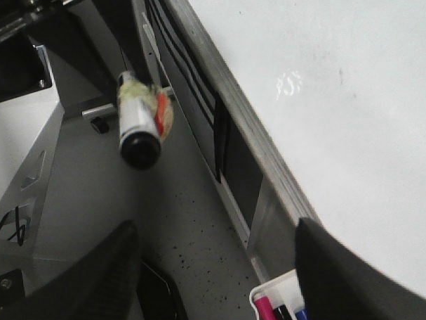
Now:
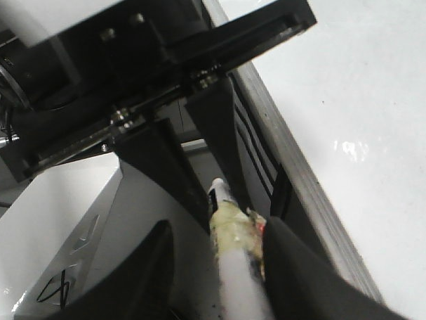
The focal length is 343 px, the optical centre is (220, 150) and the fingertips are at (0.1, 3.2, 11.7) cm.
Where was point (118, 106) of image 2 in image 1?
out of view
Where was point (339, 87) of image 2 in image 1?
out of view
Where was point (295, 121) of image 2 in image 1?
[218, 34]
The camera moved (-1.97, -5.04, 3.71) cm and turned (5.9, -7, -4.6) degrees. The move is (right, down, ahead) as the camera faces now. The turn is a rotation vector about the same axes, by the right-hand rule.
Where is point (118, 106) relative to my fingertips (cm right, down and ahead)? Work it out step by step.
In image 1: out of view, so can't triangulate
Estimated depth: about 15.1 cm
Right of the camera = (x - centre x) * depth / focal length = (118 - 220) * 15.1 / 343 = -4.5 cm
Down from the camera = (y - centre y) * depth / focal length = (106 - 150) * 15.1 / 343 = -1.9 cm
Offset = (right, down, depth) - fingertips = (-4.5, -1.9, 15.1) - (0.1, 3.2, 11.7) = (-4.6, -5.1, 3.4) cm
Between the fingers? no
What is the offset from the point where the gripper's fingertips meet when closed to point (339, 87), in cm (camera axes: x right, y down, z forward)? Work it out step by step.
In image 1: out of view, so can't triangulate
Estimated depth: about 28.4 cm
Right of the camera = (x - centre x) * depth / focal length = (339 - 220) * 28.4 / 343 = 9.9 cm
Down from the camera = (y - centre y) * depth / focal length = (87 - 150) * 28.4 / 343 = -5.2 cm
Offset = (right, down, depth) - fingertips = (9.9, -5.2, 28.4) - (0.1, 3.2, 11.7) = (9.8, -8.4, 16.7) cm
Between the fingers? no
